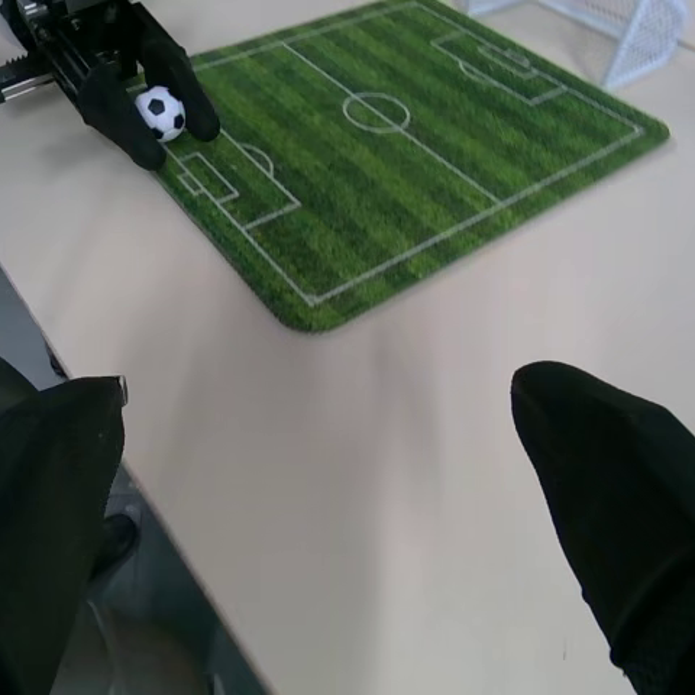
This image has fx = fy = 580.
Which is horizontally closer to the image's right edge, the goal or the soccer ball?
the goal
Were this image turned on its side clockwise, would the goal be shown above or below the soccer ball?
below
